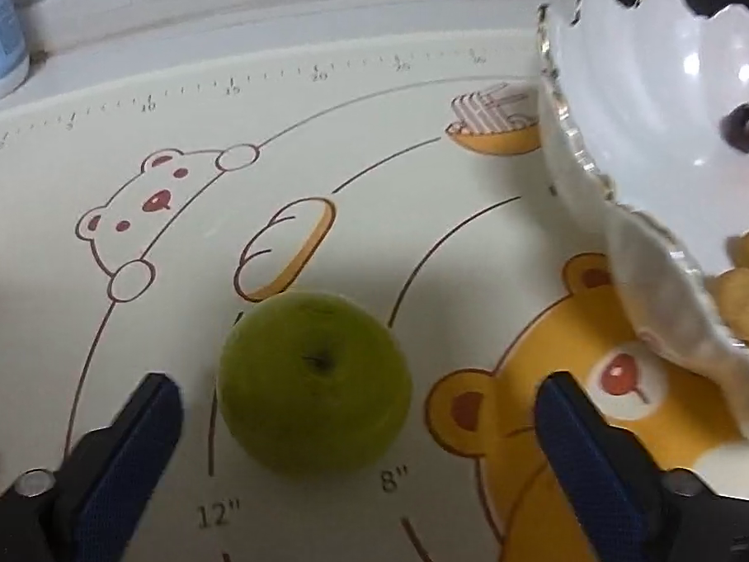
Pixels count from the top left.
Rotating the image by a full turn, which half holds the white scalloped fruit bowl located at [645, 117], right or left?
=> right
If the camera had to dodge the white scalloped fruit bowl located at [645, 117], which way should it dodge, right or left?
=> left
